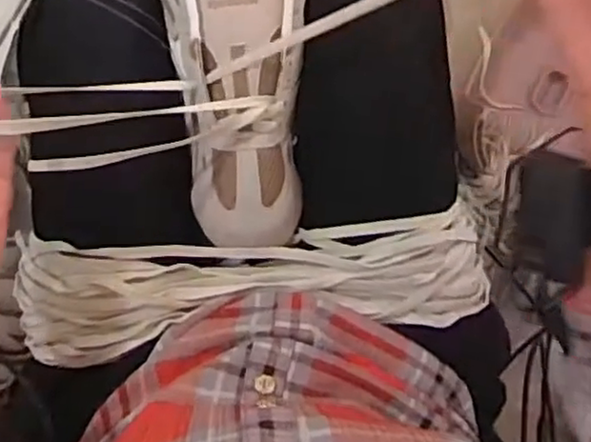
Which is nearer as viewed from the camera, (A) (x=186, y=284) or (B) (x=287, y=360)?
(B) (x=287, y=360)

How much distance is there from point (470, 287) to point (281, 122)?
0.606 ft

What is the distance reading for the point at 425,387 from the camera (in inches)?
18.18

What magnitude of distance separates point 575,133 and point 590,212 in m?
0.04

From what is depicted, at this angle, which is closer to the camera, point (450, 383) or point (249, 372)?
point (249, 372)

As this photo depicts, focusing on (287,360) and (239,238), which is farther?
(239,238)

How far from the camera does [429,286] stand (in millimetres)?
494

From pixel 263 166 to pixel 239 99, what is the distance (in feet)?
0.17

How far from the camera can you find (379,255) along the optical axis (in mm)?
494

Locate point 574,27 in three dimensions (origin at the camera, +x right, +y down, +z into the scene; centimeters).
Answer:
(15.1, -10.6, 37.2)

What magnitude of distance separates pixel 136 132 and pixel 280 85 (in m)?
0.16

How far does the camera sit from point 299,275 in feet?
1.64

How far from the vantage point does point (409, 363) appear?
46.4 cm

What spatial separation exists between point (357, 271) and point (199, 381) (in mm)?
142

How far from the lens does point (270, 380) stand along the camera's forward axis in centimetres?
42.5

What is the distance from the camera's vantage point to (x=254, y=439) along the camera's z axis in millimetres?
308

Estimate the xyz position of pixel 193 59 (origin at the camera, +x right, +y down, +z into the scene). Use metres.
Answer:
(-0.073, -0.115, 0.475)

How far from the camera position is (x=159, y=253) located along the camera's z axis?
0.49 metres

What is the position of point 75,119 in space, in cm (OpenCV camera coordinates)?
(-12.8, -5.9, 38.5)

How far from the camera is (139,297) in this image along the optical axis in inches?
18.97

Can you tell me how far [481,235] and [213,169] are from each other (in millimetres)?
214
